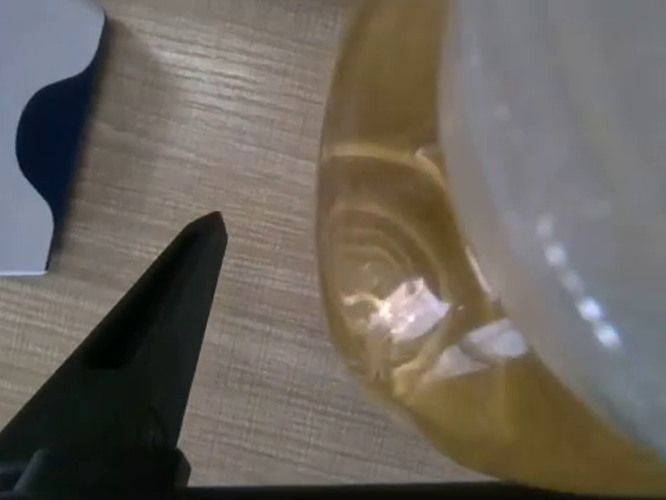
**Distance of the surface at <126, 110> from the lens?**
Roughly 18.5cm from the viewpoint.

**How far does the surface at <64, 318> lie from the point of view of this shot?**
I'd say 19.2cm.

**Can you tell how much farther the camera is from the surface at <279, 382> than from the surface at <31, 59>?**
The surface at <279, 382> is 3.6cm farther back.

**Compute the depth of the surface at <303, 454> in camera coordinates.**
Close to 18.6cm.

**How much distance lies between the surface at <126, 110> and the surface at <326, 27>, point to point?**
Roughly 8.5cm in a straight line.

